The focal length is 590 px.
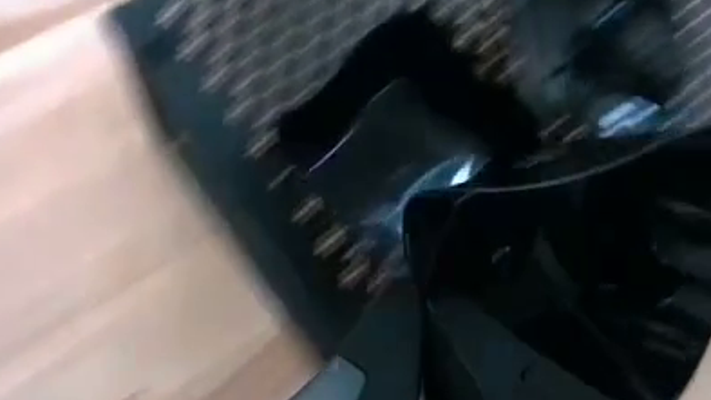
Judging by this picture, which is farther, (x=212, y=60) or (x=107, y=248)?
(x=107, y=248)

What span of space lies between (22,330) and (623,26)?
347 mm

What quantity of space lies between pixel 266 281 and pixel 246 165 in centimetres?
4.7

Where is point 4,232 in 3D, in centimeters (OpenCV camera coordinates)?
(-20.0, 1.9, 33.7)

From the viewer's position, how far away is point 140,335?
1.124ft

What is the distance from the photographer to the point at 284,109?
24.1 centimetres

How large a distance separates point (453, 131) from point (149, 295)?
0.212m

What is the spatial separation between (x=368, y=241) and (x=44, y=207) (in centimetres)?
21.6

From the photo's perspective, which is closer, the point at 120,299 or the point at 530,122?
the point at 530,122

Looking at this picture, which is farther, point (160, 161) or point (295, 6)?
point (160, 161)

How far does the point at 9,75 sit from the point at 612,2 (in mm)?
332

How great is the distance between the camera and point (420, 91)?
0.788ft

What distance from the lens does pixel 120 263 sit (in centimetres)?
34.7

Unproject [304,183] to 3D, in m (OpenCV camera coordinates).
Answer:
(-0.020, -0.006, 0.235)

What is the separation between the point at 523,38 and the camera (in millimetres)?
242

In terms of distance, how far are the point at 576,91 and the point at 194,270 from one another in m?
0.237

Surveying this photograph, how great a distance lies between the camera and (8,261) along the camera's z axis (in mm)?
335

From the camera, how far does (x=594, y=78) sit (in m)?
0.242

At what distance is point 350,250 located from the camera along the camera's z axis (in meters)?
0.233

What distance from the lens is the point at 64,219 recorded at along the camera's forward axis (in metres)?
0.344

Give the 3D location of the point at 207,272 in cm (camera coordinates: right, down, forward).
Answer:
(-9.0, 4.4, 35.6)
